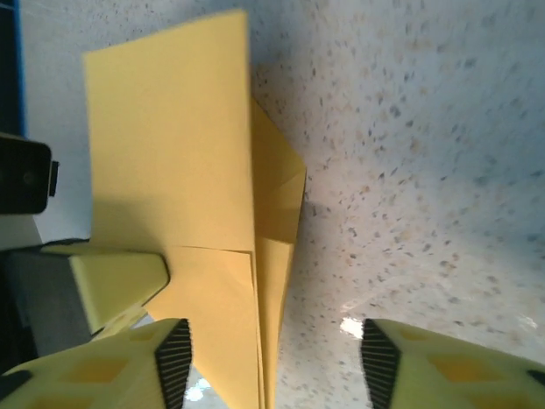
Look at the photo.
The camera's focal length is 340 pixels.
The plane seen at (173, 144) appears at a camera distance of 15.6 centimeters.
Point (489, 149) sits 11.1 centimeters from the camera.
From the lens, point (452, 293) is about 12.2 centimeters away.
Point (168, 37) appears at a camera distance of 15.1 centimeters.
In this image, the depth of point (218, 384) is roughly 15.8 centimeters.
